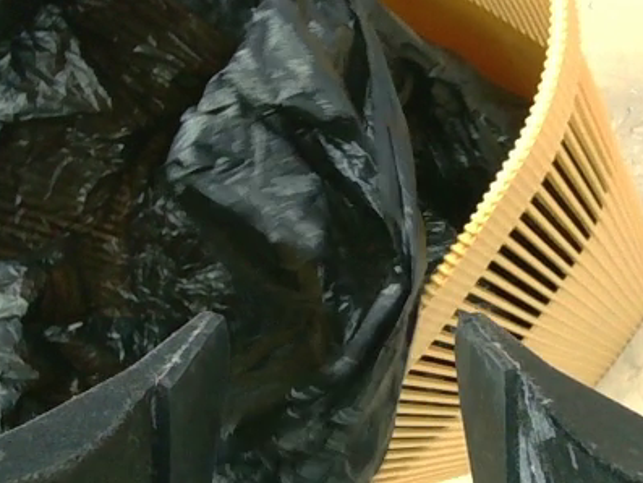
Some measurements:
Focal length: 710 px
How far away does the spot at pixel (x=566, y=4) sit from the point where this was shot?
16.3 cm
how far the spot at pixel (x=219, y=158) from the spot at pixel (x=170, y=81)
20.3 cm
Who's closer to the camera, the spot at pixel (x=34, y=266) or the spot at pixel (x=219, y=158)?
The spot at pixel (x=219, y=158)
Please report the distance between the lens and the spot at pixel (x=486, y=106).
26.5 cm
